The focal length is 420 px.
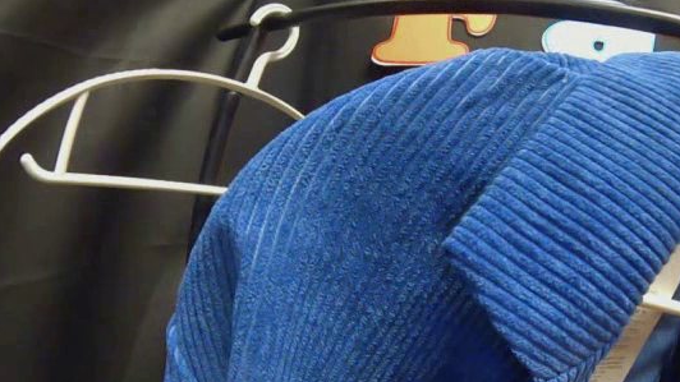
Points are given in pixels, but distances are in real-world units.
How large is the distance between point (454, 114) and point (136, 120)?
2.344 feet

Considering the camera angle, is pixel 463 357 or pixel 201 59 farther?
pixel 201 59

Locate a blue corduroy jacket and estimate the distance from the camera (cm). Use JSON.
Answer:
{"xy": [344, 300], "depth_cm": 10.5}

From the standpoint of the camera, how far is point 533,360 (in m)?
0.086

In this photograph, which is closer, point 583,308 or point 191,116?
point 583,308

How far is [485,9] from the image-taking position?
0.762ft

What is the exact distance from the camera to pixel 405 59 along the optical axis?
746 mm

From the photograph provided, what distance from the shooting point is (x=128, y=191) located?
684mm

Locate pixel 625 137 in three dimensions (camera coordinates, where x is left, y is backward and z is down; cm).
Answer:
(-7.8, -9.5, -2.2)

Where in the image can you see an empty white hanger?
(154, 74)

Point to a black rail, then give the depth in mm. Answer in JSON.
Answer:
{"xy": [522, 9], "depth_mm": 217}

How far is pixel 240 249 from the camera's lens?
0.355 feet

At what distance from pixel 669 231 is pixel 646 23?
173mm

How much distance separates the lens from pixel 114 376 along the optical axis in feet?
2.002

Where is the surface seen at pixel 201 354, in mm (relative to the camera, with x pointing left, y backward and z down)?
(47, -115, 55)

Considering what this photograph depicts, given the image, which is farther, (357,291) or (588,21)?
(588,21)

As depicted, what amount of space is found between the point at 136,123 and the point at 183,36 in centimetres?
23.0

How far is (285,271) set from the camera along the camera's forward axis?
0.107 m

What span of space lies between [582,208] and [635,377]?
15.9 cm

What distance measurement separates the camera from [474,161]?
0.107 meters
